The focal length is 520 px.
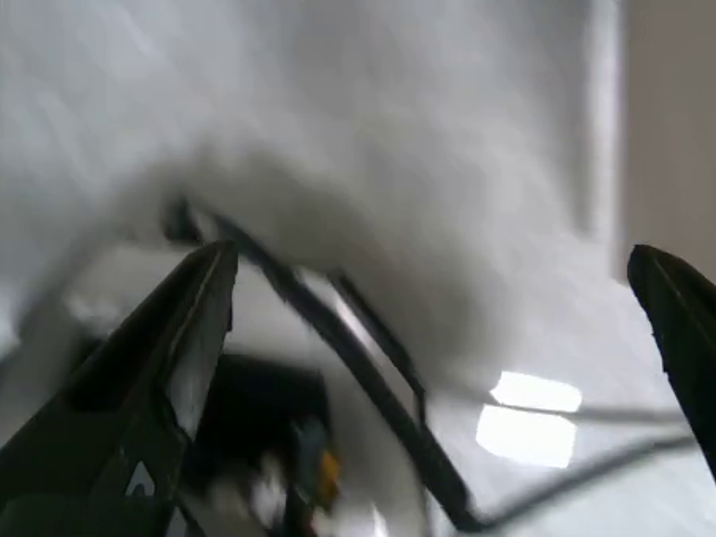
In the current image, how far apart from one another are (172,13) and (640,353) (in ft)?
2.71

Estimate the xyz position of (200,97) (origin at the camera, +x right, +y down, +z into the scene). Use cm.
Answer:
(-22.8, -24.9, 78.1)

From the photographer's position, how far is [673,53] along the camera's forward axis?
2.183 ft

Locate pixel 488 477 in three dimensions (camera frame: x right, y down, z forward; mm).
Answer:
(196, 314, 770)

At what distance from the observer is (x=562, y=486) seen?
74.9 cm

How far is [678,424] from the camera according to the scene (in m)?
0.70

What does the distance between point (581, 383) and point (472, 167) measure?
0.35 metres

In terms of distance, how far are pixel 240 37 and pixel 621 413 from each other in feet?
2.52

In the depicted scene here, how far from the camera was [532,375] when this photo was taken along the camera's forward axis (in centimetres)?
74.1

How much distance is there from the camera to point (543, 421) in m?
0.74

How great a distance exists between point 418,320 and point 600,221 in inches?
11.48

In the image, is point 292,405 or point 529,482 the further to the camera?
point 529,482

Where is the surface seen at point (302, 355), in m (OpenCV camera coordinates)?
(-0.054, 0.086, 0.522)

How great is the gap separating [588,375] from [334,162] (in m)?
0.48

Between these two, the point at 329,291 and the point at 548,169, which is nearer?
the point at 329,291

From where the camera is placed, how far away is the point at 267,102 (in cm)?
76.5

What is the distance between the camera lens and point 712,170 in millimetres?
672

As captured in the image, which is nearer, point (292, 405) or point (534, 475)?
point (292, 405)

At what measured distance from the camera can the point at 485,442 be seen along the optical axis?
766mm

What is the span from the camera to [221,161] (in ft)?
2.58

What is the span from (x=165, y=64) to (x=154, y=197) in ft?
0.64
